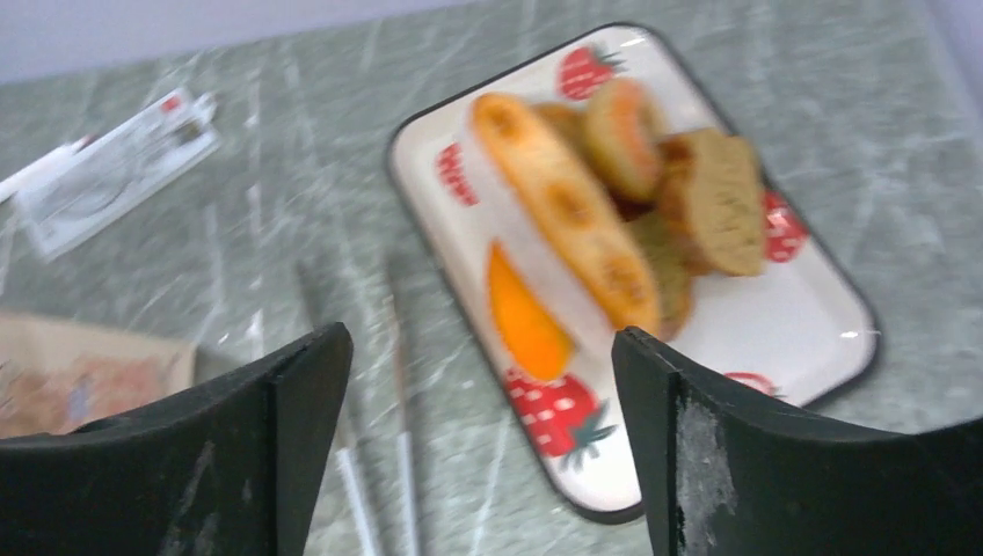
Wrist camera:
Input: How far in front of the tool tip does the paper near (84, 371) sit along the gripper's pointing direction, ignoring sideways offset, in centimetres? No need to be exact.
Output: 6cm.
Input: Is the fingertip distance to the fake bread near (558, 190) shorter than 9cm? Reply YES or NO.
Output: NO.
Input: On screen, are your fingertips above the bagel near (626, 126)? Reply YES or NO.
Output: NO.
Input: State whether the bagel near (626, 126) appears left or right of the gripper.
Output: Right.
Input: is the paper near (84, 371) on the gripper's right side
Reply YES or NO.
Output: NO.
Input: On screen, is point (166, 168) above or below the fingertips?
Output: Above.
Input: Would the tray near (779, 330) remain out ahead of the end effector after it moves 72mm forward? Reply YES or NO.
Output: YES.
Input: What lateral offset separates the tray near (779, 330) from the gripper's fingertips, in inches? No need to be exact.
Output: Right: 8in.
